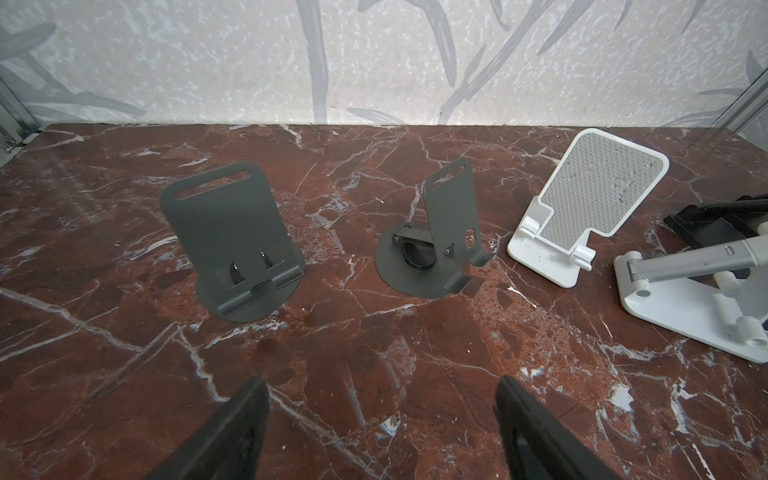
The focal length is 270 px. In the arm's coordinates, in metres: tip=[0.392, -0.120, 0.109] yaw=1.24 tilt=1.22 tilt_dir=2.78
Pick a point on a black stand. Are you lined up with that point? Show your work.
Black stand: at (228, 225)
Where the gripper would land if lowered straight down: (366, 440)
Gap right in the image ≈ -0.096 m
Gap up in the image ≈ 0.094 m
Image right, in the arm's axes = (cos(yaw), sin(yaw)) = (cos(1.24), sin(1.24)) = (0.325, 0.946)
Image up, in the arm's axes = (-sin(yaw), cos(yaw)) = (-0.946, 0.325)
Move = gap right × image right + gap up × image up = -0.096 × (0.325, 0.946) + 0.094 × (-0.946, 0.325) = (-0.120, -0.060) m
New position = tip + move = (0.392, -0.120) + (-0.120, -0.060) = (0.272, -0.180) m
Length of the move = √((-0.120)² + (-0.060)²) = 0.134 m
Lined up (within 0.02 m)? 0.134 ≥ 0.02, so no
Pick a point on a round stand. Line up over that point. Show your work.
Round stand: at (417, 284)
Where the gripper would land if lowered straight down: (366, 440)
Gap right in the image ≈ 0.040 m
Gap up in the image ≈ 0.108 m
Image right, in the arm's axes = (cos(yaw), sin(yaw)) = (cos(1.24), sin(1.24)) = (0.325, 0.946)
Image up, in the arm's axes = (-sin(yaw), cos(yaw)) = (-0.946, 0.325)
Move = gap right × image right + gap up × image up = 0.040 × (0.325, 0.946) + 0.108 × (-0.946, 0.325) = (-0.089, 0.073) m
New position = tip + move = (0.392, -0.120) + (-0.089, 0.073) = (0.303, -0.047) m
Length of the move = √((-0.089)² + 0.073²) = 0.115 m
Lined up already (within 0.02 m)? 0.115 ≥ 0.02, so no
